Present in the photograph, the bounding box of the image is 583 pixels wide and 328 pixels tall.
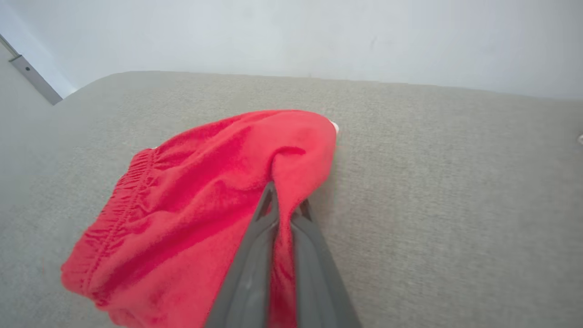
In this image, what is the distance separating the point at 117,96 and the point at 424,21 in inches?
19.94

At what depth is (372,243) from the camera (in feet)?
0.477

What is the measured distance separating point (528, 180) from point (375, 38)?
33.8 centimetres

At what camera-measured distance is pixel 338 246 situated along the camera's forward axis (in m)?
0.147

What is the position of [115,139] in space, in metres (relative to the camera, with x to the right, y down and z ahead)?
(-0.211, -0.049, 0.263)

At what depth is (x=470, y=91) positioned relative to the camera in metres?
0.249

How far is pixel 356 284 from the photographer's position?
0.434ft

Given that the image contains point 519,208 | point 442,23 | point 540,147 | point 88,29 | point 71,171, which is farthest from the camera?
point 88,29

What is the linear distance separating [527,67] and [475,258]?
399 mm

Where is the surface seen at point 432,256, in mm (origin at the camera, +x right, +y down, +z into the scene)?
(88, 47, 136)

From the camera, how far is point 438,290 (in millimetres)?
124

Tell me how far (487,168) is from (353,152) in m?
0.104

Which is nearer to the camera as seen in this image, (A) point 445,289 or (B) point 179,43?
(A) point 445,289

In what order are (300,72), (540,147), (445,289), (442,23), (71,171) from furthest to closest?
(300,72)
(442,23)
(71,171)
(540,147)
(445,289)

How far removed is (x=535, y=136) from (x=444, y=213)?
0.135 metres

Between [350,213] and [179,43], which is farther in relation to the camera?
[179,43]

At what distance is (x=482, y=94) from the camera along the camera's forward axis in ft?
0.794

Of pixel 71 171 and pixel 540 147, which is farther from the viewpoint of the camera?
pixel 71 171

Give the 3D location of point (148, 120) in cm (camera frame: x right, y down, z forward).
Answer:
(-18.4, -7.8, 28.2)

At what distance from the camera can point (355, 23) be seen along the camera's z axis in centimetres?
37.9

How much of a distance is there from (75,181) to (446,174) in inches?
13.93

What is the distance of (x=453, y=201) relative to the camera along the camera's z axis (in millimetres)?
157

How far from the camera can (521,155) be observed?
176 mm
